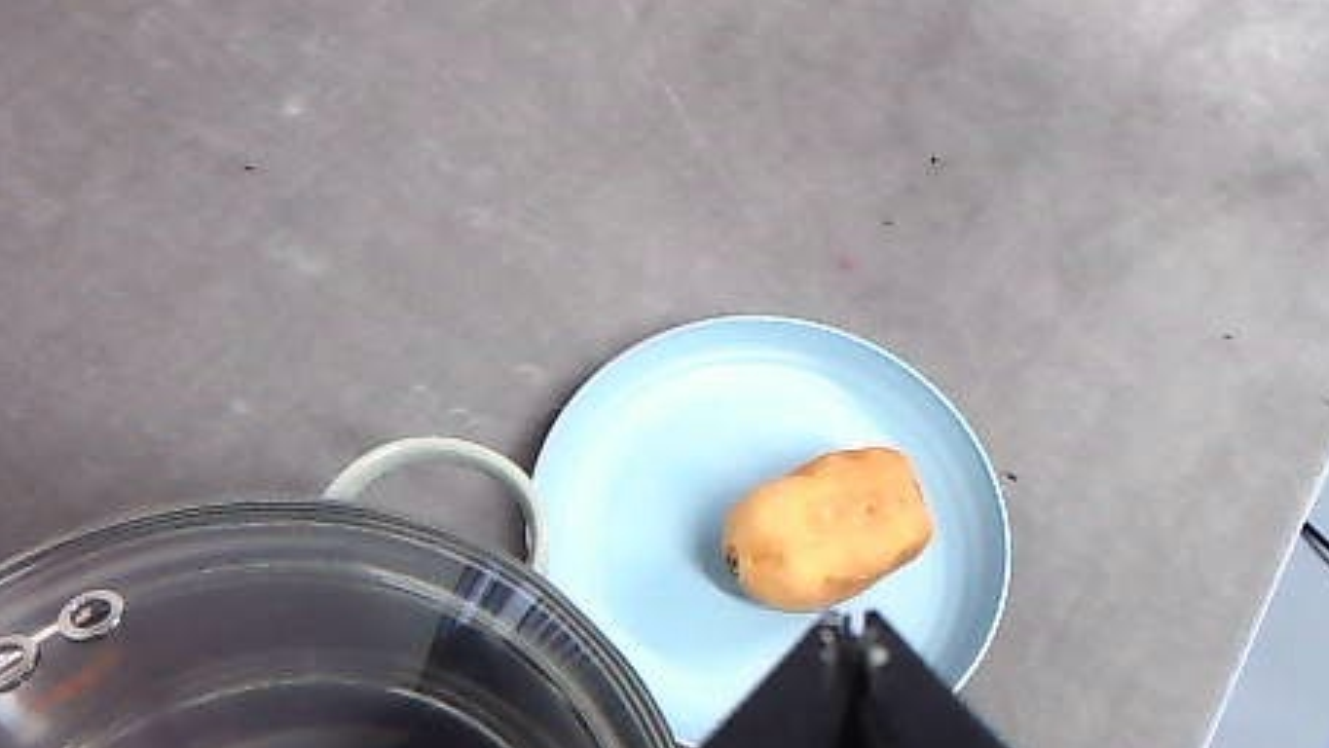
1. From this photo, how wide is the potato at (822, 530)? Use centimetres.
About 5.8 centimetres, judging by the image.
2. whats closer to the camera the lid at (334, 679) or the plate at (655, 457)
The lid is closest.
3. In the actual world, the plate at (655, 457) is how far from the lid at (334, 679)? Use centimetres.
19.5 centimetres or so.
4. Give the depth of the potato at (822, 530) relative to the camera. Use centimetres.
Somewhere near 52.6 centimetres.
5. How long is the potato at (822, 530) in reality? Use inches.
3.5 inches end to end.
